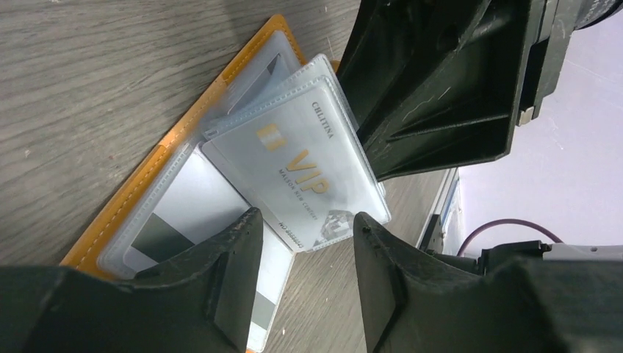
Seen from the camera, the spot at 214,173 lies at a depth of 13 cm.
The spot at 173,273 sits 7 cm from the camera.
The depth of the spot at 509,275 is 4 cm.
